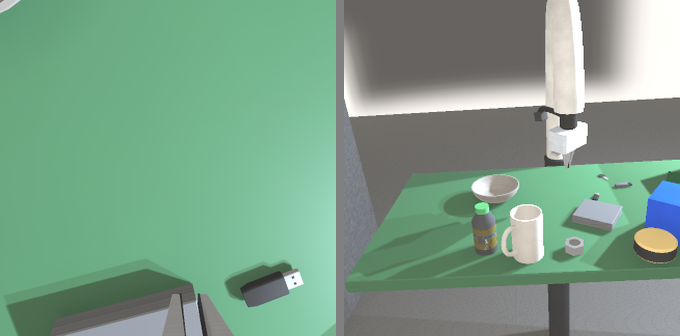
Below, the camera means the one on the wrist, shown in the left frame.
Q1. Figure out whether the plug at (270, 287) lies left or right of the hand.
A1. right

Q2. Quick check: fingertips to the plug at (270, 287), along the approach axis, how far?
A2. 0.092 metres

